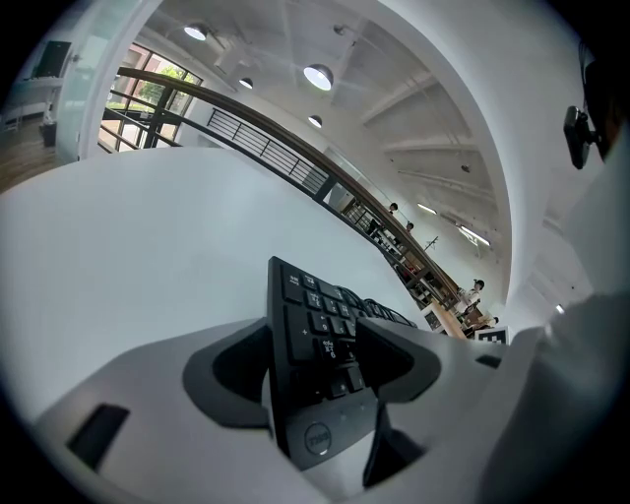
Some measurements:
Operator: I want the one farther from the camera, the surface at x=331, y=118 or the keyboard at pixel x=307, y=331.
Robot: The surface at x=331, y=118
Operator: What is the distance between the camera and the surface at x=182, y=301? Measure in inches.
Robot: 3.7 in
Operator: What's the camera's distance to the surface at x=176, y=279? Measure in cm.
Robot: 10.1 cm
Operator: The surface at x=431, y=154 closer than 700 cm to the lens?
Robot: Yes
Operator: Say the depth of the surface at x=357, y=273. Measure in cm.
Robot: 37.9 cm
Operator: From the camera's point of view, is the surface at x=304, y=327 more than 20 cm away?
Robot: No
